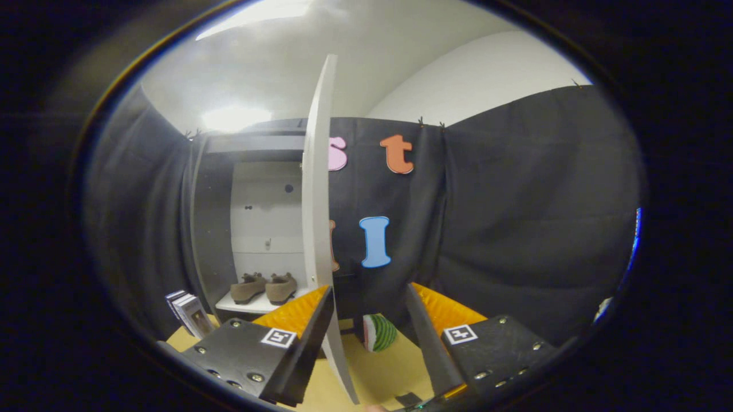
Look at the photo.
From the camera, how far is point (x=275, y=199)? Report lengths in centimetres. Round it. Roughly 76 cm.
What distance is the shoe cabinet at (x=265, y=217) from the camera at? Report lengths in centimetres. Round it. Roughly 74 cm.
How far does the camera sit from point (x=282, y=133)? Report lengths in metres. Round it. Roughly 0.54 m.
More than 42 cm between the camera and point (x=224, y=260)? Yes.
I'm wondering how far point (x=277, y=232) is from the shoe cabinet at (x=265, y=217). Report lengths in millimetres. Roughly 93 mm.
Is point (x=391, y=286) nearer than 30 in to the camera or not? No.
